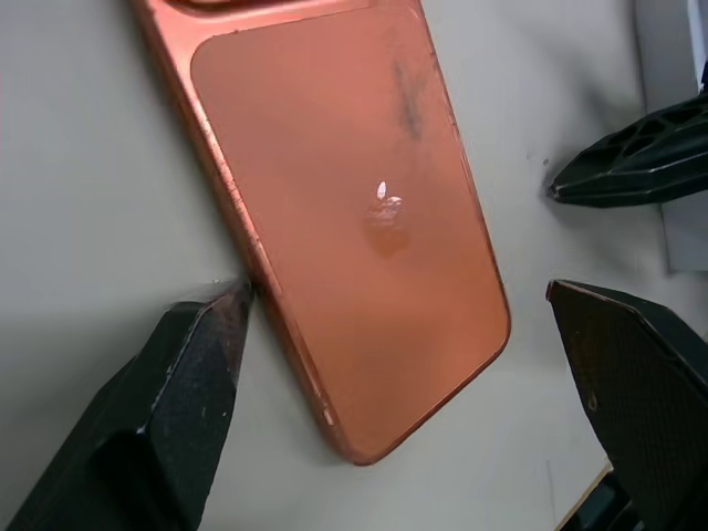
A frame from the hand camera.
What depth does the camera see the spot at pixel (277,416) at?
about 4.0 in
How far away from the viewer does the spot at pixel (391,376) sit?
about 4.3 in
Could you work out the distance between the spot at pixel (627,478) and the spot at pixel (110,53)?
about 4.6 in
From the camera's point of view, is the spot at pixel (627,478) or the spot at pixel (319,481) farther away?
the spot at pixel (319,481)
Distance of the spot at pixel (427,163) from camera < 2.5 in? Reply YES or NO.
NO
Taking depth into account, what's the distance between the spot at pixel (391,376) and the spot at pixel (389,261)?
about 1.1 in
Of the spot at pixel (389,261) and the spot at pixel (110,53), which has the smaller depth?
the spot at pixel (110,53)
